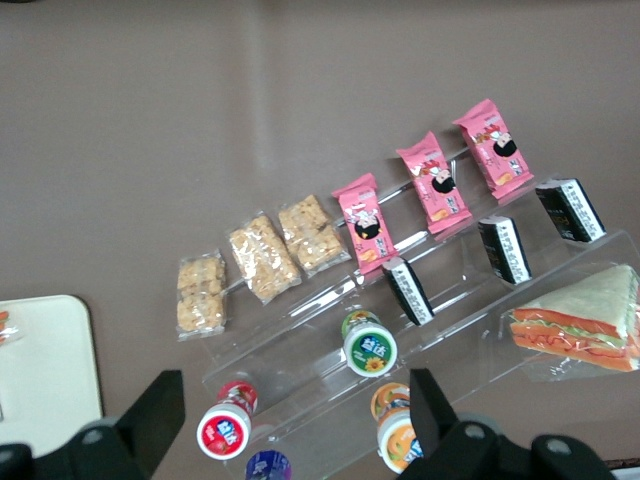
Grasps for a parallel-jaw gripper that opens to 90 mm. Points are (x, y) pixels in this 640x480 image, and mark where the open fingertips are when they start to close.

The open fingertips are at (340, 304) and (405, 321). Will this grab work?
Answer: No

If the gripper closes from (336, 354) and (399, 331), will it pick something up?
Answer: Yes

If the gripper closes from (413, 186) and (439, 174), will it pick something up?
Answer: No

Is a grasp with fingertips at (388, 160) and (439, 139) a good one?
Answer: No

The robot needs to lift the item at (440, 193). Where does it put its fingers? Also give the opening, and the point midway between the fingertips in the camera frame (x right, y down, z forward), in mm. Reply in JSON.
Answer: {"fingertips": [[406, 202], [456, 180]], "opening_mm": 75, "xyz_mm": [146, -67, 527]}

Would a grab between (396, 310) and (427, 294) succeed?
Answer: Yes

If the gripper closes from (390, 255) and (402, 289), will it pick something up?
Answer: No

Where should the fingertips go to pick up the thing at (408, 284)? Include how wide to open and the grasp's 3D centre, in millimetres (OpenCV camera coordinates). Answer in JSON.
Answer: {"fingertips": [[386, 299], [424, 278]], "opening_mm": 52, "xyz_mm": [96, 57, 458]}

